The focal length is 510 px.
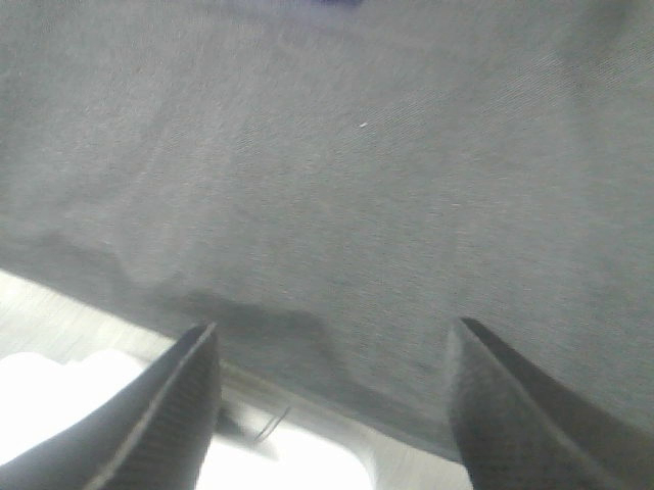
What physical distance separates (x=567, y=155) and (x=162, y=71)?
0.33 metres

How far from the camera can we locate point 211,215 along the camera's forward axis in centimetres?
39.5

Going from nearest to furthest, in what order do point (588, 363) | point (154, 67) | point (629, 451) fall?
point (629, 451) < point (588, 363) < point (154, 67)

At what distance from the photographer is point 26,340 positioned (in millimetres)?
385

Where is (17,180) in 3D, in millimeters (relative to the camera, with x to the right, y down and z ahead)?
(-259, -40, 432)

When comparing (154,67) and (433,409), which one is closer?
(433,409)

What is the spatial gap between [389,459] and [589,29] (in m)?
0.34

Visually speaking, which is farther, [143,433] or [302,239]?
[302,239]

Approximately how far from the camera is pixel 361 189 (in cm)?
38.3

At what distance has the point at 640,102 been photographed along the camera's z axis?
0.37 m

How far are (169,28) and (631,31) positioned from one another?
0.38m

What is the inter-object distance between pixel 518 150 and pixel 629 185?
7.6 cm

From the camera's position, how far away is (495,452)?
96 mm

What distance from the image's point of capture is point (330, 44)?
0.43 meters

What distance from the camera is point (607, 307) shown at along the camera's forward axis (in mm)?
332

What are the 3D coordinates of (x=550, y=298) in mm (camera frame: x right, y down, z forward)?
(147, 47, 339)

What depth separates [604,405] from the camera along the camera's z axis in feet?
1.04

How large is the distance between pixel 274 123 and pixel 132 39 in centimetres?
16.2

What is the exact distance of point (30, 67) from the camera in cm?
46.7

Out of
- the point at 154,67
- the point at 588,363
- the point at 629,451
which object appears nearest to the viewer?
the point at 629,451

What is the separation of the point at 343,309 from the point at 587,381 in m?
0.16

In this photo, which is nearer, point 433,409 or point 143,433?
point 143,433

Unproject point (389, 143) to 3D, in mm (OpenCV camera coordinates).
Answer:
(48, -64, 391)
